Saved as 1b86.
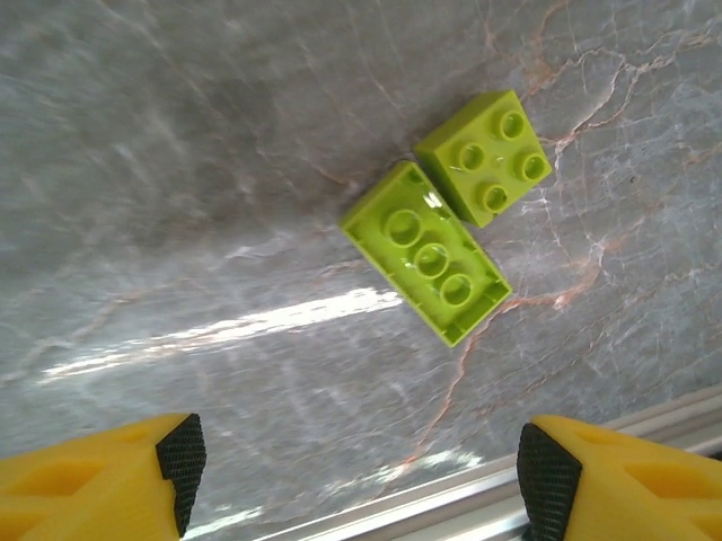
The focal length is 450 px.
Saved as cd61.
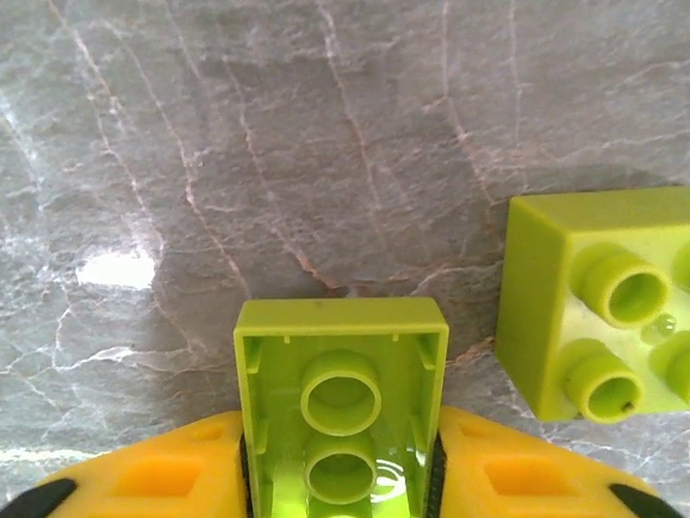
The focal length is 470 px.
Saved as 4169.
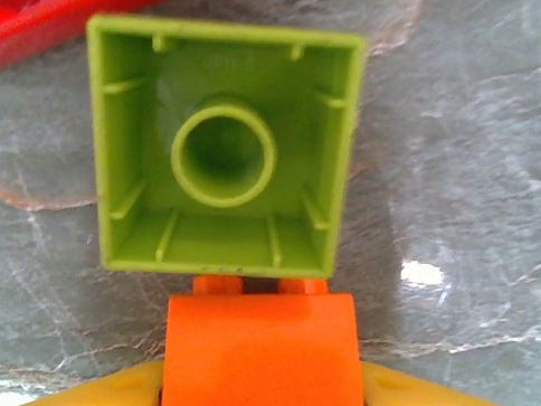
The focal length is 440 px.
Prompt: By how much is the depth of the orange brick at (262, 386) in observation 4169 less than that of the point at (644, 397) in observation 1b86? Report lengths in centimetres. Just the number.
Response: 15.7

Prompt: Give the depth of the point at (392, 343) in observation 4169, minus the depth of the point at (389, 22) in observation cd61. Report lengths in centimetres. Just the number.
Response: 2.8

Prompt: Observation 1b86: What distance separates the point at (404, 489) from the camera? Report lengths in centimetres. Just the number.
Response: 20.0

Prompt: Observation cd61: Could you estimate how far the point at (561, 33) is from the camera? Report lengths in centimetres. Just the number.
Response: 6.9

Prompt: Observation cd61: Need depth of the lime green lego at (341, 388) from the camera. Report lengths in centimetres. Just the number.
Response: 8.3

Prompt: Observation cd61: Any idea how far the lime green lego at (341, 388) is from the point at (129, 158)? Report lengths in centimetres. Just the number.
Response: 5.2

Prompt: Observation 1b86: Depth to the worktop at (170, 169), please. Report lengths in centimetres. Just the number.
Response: 13.4

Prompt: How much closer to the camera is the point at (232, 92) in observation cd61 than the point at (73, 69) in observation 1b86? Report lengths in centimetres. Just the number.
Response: 5.1

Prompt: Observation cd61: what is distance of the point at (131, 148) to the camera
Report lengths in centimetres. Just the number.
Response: 7.0

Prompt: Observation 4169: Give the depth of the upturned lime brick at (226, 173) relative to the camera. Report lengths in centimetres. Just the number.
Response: 6.9

